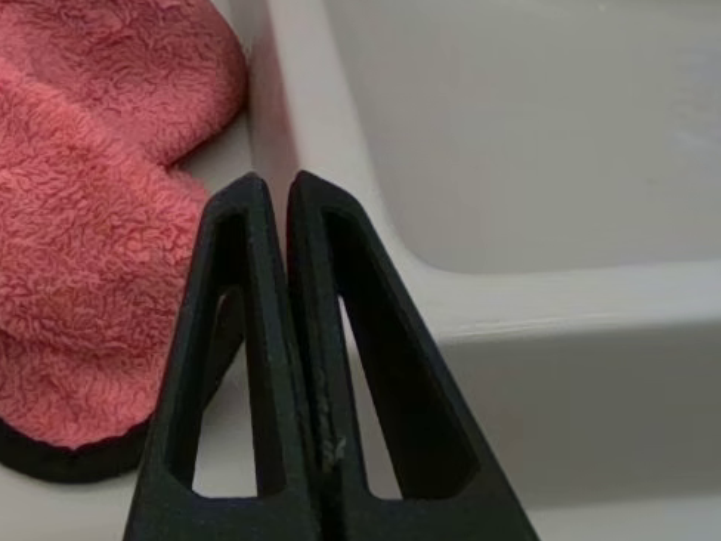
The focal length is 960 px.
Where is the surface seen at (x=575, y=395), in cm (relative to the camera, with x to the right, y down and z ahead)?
(3.8, 2.2, 18.3)

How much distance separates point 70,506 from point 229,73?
0.435ft

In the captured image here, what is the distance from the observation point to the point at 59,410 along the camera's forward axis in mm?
207

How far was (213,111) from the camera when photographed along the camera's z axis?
268mm

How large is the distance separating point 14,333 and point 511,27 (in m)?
0.322

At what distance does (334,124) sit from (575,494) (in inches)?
3.48

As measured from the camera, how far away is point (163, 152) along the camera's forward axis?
25.2 centimetres

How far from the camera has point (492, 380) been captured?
0.177m

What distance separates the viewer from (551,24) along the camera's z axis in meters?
0.467

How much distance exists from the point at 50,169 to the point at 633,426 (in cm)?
12.1

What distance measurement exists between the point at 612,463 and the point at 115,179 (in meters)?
0.111

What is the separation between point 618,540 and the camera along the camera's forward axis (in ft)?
0.661

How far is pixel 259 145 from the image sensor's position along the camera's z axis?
262 millimetres

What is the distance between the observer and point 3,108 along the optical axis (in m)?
0.182

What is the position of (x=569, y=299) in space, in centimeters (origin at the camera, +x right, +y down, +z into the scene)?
(3.5, 0.5, 17.7)

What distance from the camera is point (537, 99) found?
1.351 ft

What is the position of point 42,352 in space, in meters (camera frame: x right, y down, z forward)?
(-0.071, 0.018, 0.207)
